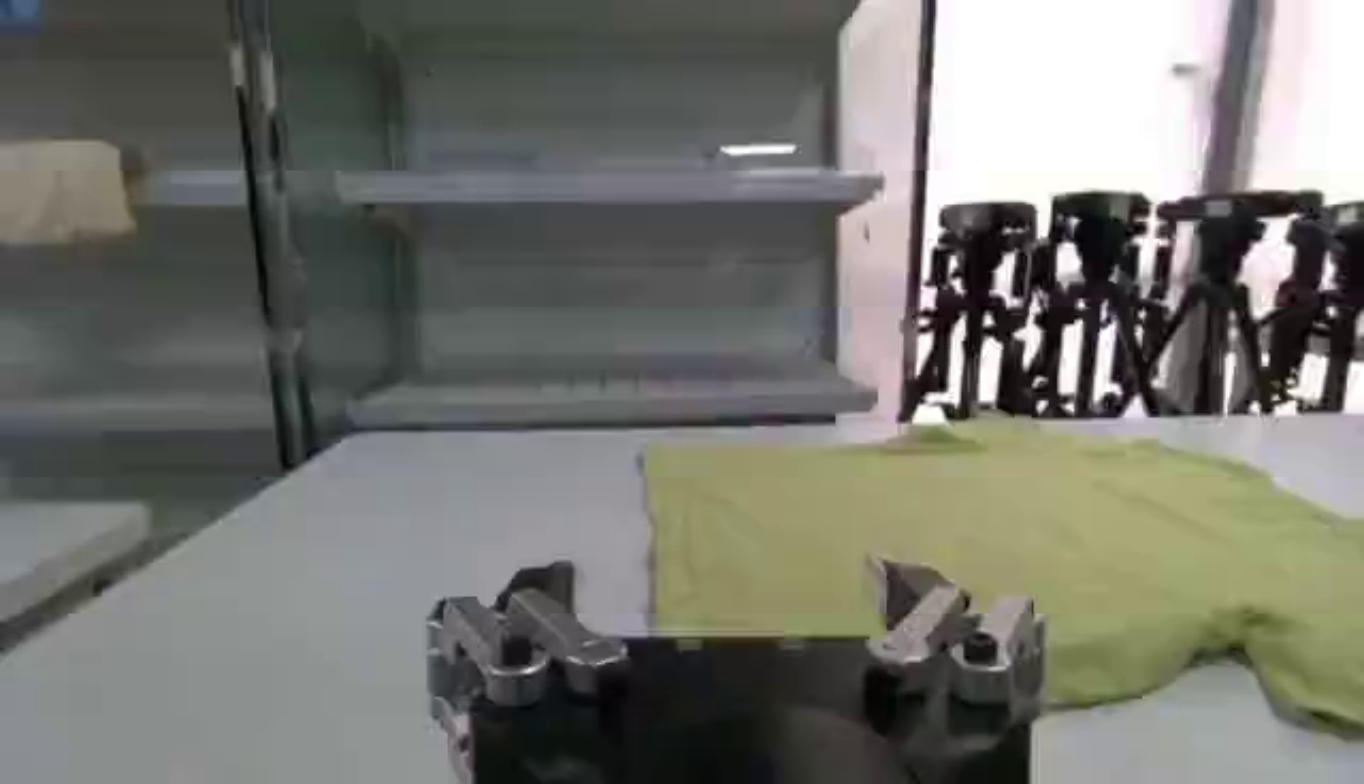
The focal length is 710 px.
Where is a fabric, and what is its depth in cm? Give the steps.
Pixel: (65, 192)
Edge pixels: (67, 141), (67, 241)
Apparent size = 241 - 141 = 100 px
Physical size: about 15.2 cm
Depth = focal length * physical size / apparent size = 710 * 15.2 / 100 = 107.9 cm
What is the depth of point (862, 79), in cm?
134.5
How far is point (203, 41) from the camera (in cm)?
137.7
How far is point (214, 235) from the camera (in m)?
1.459
